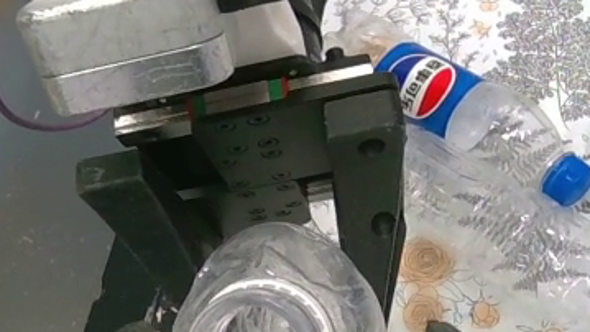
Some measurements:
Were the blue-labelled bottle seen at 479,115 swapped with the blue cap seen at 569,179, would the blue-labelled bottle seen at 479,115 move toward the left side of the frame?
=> no
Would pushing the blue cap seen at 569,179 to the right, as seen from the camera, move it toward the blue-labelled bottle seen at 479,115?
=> no
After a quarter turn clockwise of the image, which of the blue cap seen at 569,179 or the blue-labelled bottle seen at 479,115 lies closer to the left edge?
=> the blue cap
